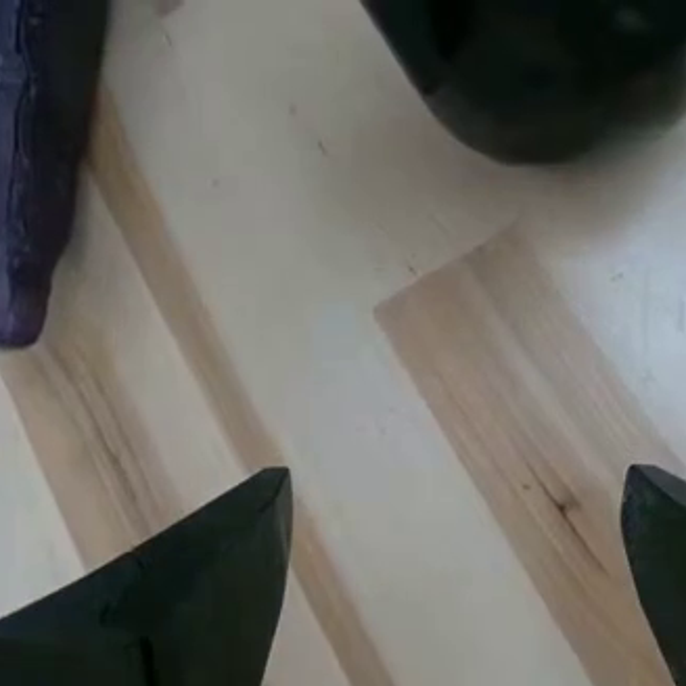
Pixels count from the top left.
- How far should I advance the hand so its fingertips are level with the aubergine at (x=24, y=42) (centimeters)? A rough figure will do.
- 7 cm
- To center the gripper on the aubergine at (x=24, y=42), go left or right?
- left
